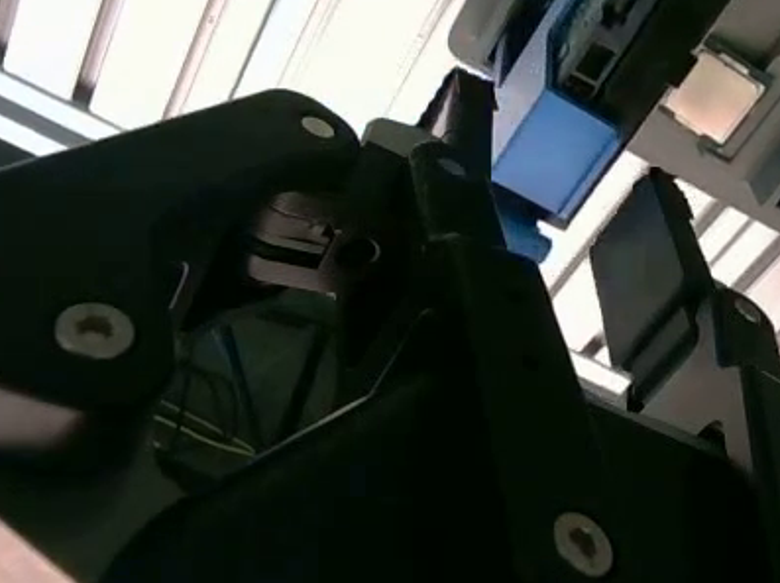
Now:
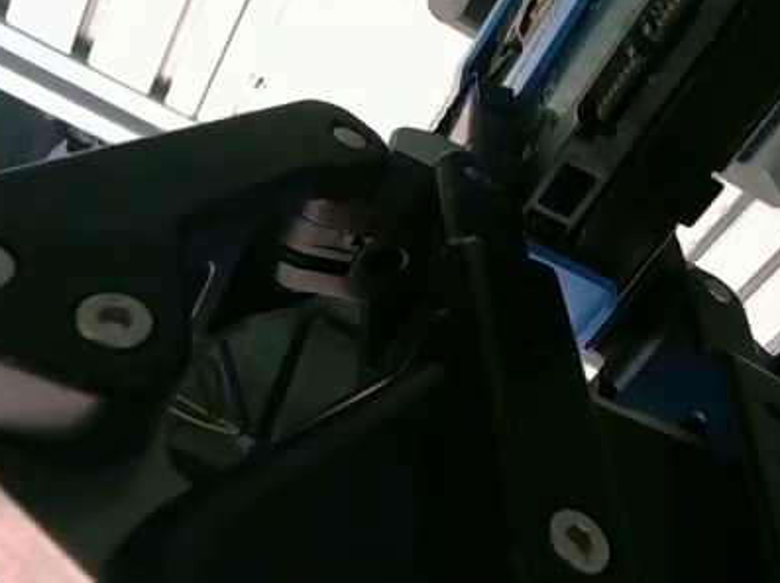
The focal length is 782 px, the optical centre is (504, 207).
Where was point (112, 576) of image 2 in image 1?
on the gripper
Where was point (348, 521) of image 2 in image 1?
on the gripper
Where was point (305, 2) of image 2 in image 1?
[317, 43]
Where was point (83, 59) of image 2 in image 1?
[84, 107]
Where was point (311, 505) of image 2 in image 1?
on the gripper
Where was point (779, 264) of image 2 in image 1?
out of view
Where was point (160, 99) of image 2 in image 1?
hidden
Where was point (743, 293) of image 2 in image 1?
out of view
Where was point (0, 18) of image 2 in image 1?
out of view
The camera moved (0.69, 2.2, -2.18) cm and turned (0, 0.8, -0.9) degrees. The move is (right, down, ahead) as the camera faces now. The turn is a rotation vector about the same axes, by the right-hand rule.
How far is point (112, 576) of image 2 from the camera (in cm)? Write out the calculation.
Match in image 1: it moves with the camera, so can't triangulate
Depth by eye ≈ 5.7 cm
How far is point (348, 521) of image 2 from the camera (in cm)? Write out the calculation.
Match in image 1: it moves with the camera, so can't triangulate
Depth by eye ≈ 6.7 cm
